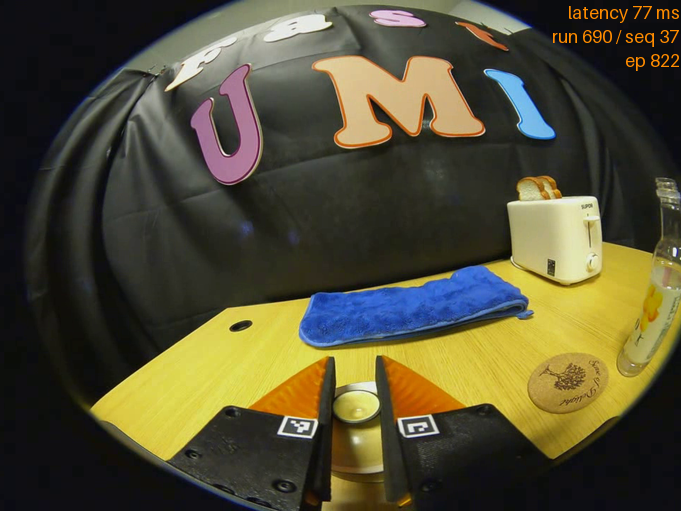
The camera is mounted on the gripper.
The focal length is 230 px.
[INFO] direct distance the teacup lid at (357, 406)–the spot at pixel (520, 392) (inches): 6
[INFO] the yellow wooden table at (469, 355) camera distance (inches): 8
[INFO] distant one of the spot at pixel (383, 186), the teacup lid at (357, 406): spot at pixel (383, 186)
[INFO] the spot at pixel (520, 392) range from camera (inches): 4
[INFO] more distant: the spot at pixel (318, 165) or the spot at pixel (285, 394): spot at pixel (318, 165)
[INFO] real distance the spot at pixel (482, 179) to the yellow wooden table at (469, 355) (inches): 16
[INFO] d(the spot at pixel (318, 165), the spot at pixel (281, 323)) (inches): 14
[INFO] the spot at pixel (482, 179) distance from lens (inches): 16
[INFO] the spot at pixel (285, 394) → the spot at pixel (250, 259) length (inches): 18
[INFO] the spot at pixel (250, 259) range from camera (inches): 20
